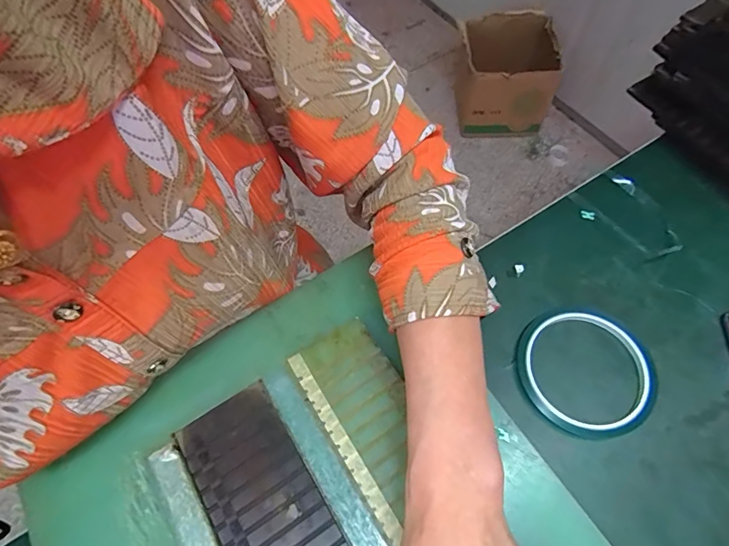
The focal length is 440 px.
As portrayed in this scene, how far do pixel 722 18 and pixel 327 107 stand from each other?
0.302m

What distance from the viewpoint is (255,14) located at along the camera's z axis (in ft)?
0.681

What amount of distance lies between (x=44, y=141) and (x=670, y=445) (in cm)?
37.5

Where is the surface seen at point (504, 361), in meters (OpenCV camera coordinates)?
(0.102, 0.065, 0.323)

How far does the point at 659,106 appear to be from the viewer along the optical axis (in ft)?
1.269

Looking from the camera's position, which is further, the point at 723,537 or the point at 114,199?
the point at 723,537

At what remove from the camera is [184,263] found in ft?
0.792

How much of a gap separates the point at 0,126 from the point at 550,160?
4.473 ft

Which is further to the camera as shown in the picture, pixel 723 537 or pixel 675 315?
pixel 675 315

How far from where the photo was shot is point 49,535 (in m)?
0.279

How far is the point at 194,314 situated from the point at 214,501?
0.408ft

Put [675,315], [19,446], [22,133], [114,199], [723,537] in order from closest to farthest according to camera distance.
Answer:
[22,133], [114,199], [19,446], [723,537], [675,315]

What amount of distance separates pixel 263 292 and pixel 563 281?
22.9 centimetres

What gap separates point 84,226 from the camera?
0.203 metres

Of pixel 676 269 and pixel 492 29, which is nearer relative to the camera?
pixel 676 269

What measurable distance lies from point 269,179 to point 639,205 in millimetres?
304

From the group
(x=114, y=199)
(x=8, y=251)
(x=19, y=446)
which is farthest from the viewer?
(x=19, y=446)

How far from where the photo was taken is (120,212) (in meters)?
0.212

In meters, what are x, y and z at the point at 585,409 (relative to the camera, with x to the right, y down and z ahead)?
(0.148, 0.091, 0.299)

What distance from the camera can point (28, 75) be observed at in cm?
14.8

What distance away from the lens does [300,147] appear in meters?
0.258

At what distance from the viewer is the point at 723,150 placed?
1.175 feet

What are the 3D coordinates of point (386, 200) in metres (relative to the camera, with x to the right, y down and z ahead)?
(0.014, -0.047, 0.284)
